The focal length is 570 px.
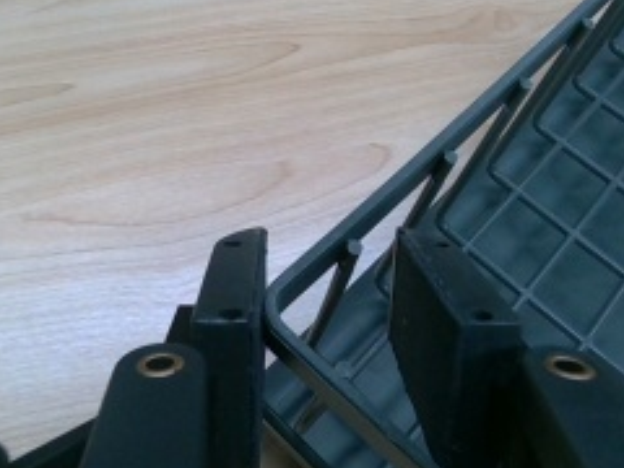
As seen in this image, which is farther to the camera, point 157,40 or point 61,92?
point 157,40

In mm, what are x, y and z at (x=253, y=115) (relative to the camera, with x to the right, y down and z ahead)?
(-24, -49, 232)

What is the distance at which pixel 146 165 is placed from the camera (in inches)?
8.38

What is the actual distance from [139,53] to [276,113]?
0.215 feet

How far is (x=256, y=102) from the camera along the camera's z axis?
0.772 feet

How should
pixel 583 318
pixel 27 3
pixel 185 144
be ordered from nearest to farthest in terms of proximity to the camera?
1. pixel 583 318
2. pixel 185 144
3. pixel 27 3

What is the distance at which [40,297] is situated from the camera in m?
0.182

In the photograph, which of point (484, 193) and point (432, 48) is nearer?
point (484, 193)

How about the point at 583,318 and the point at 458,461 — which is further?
the point at 583,318

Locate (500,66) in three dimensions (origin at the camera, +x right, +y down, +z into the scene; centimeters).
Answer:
(8.7, -7.7, 26.8)

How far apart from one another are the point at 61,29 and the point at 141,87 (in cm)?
4.8

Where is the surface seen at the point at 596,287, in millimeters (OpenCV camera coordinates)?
(99, 19, 202)

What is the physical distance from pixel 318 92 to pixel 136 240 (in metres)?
0.101

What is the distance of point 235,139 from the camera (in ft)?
0.738

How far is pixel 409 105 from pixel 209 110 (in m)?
0.086

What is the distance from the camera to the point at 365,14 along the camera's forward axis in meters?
0.271

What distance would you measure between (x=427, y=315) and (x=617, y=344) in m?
0.140

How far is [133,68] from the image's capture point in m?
0.234

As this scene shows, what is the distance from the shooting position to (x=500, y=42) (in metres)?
0.275

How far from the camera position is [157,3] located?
254mm

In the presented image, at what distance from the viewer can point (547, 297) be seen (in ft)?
0.646

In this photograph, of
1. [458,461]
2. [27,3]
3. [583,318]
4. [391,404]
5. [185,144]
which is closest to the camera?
[458,461]

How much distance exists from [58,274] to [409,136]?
147 millimetres
